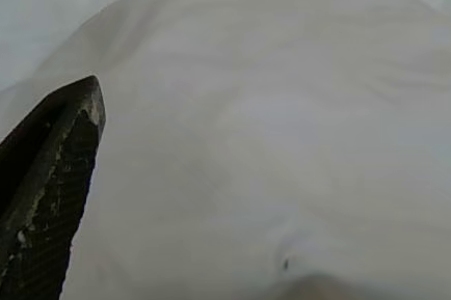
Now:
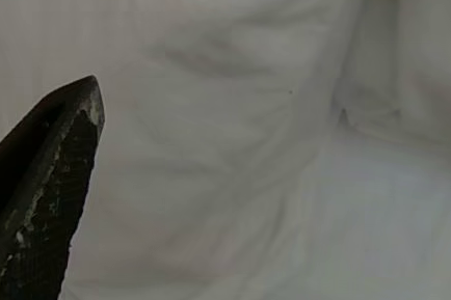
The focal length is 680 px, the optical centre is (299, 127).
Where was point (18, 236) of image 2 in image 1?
on the gripper
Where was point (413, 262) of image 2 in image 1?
out of view
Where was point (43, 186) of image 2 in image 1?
on the gripper
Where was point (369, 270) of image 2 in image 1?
out of view
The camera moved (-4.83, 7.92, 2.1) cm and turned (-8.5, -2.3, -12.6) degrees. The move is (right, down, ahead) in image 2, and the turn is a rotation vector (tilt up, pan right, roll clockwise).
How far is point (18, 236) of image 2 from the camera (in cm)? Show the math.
Same point in image 1: it moves with the camera, so can't triangulate
Estimated depth ≈ 8.5 cm
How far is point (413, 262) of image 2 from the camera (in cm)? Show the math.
Same point in image 1: out of view, so can't triangulate
Estimated depth ≈ 32.9 cm
